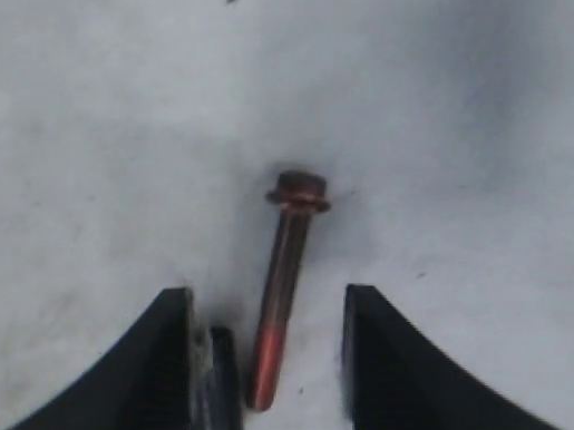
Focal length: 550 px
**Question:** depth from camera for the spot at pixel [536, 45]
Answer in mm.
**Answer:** About 184 mm from the camera.

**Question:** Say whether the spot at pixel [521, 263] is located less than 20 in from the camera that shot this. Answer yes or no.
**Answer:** Yes

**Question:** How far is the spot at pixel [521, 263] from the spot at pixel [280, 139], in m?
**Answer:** 0.091 m or so.

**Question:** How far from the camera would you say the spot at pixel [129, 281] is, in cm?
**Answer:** Close to 18.8 cm.

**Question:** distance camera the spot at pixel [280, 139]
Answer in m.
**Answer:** It's about 0.184 m away.

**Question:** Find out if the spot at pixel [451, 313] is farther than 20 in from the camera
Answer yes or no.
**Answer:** No

